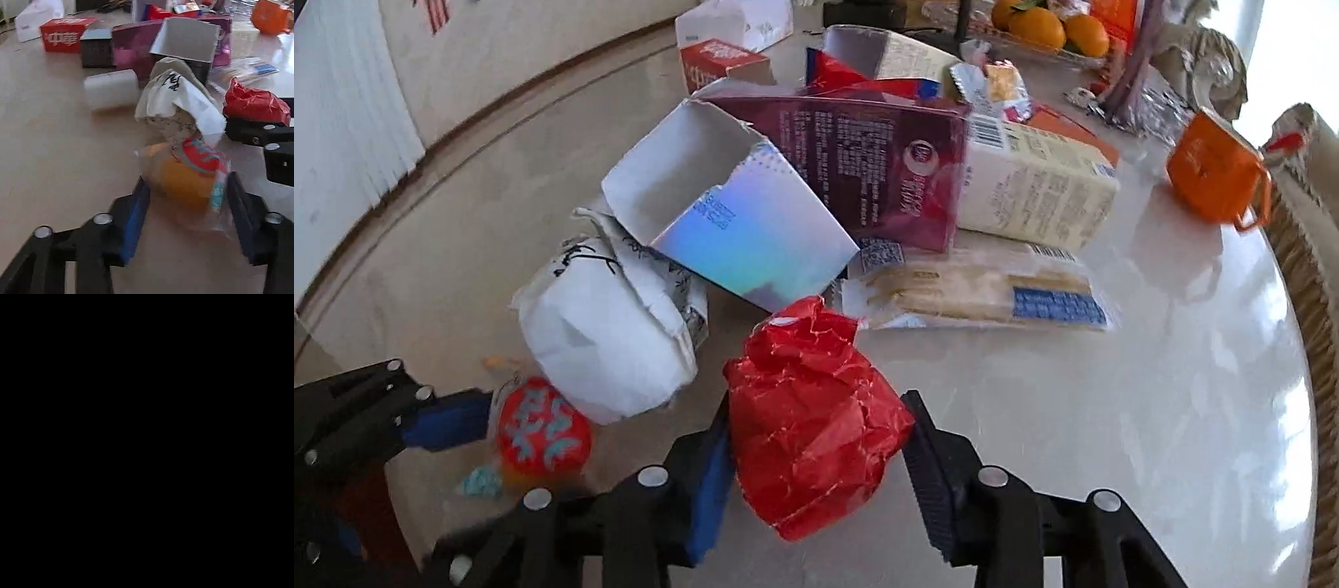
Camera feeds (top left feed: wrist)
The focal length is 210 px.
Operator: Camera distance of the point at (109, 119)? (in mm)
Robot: 176 millimeters
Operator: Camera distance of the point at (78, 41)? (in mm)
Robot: 252 millimeters
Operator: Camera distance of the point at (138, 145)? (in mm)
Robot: 156 millimeters
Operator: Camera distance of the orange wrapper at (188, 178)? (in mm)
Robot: 100 millimeters
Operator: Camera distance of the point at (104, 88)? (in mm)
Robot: 161 millimeters
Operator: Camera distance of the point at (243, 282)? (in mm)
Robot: 89 millimeters
